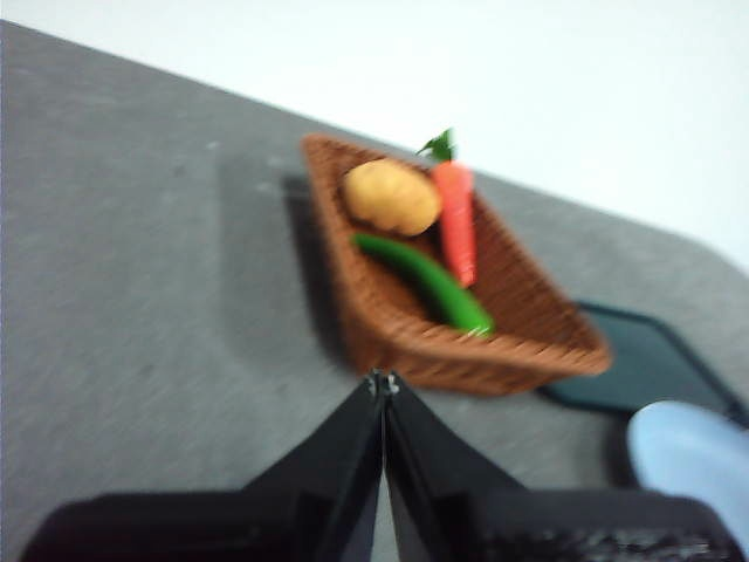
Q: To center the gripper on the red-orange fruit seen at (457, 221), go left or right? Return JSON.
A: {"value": "right"}
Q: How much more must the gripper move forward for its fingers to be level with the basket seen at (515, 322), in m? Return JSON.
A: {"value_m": 0.272}
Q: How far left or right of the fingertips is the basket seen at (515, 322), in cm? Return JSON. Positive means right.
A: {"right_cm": 10.6}
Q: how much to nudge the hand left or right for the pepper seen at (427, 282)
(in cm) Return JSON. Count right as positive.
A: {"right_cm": 3.4}
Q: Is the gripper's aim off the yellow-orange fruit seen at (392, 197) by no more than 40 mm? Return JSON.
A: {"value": true}
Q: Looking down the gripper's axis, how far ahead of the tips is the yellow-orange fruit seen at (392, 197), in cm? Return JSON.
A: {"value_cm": 34.7}
